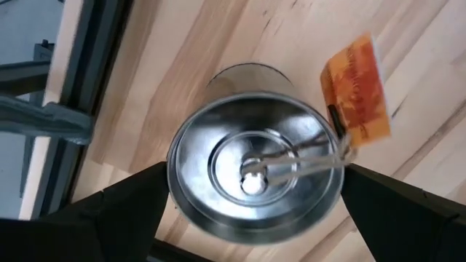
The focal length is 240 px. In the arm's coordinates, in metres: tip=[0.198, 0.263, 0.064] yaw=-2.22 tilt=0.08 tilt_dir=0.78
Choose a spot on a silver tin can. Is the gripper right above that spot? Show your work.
Silver tin can: at (254, 181)
Spot straight below the gripper: (256, 174)
Gap right in the picture ≈ -0.001 m
Gap up in the picture ≈ 0.009 m, ignoring height (the point only appears below the landing spot because of the viewpoint)
Picture right, in the arm's axes = (cos(yaw), sin(yaw)) = (cos(-2.22), sin(-2.22)) = (-0.605, -0.797)
Picture up, in the arm's axes = (-sin(yaw), cos(yaw)) = (0.797, -0.605)
Move = gap right × picture right + gap up × picture up = -0.001 × (-0.605, -0.797) + 0.009 × (0.797, -0.605) = (0.008, -0.005) m
New position = tip + move = (0.198, 0.263) + (0.008, -0.005) = (0.206, 0.258) m
Length of the move = √(0.008² + (-0.005)²) = 0.009 m
Lined up (within 0.02 m)? 0.009 < 0.02, so yes
